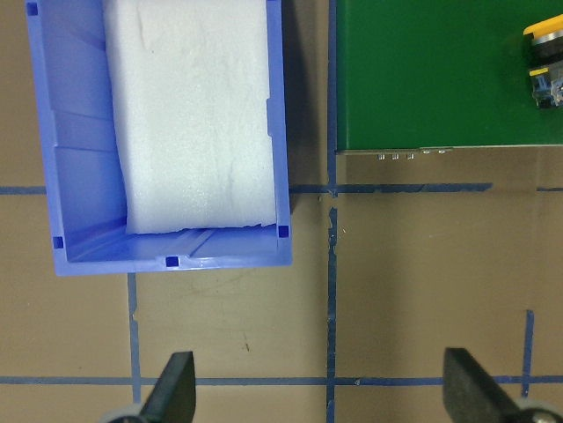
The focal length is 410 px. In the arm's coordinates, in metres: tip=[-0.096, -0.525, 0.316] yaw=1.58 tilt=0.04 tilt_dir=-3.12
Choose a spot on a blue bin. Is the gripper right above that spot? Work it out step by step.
Blue bin: pixel (92, 244)
Going straight down, the gripper lands at: (297, 241)
Offset right in the image ≈ -0.193 m
Offset up in the image ≈ 0.015 m
Image right, in the arm's axes = (cos(yaw), sin(yaw)) = (cos(1.58), sin(1.58)) = (-0.009, 1.000)
Image up, in the arm's axes = (-sin(yaw), cos(yaw)) = (-1.000, -0.009)
Move = offset right * image right + offset up * image up = -0.193 * (-0.009, 1.000) + 0.015 * (-1.000, -0.009) = (-0.013, -0.193) m
Goal = tip + move = (-0.096, -0.525) + (-0.013, -0.193) = (-0.109, -0.718) m
Distance to move = sqrt((-0.013)^2 + (-0.193)^2) = 0.193 m
Lined up (within 0.02 m)? 0.193 >= 0.02, so no
